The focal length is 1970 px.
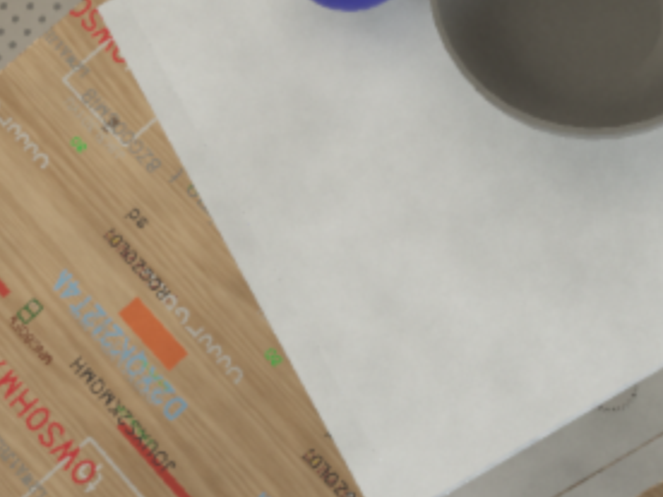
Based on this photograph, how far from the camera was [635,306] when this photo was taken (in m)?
0.87

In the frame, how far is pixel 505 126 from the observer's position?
2.952 ft

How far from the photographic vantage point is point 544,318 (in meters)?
0.88

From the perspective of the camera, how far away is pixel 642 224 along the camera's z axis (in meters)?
0.88

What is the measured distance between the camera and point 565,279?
34.57 inches

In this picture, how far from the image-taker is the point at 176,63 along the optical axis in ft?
3.06

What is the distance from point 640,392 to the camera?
3.503 feet

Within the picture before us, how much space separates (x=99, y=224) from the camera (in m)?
1.38
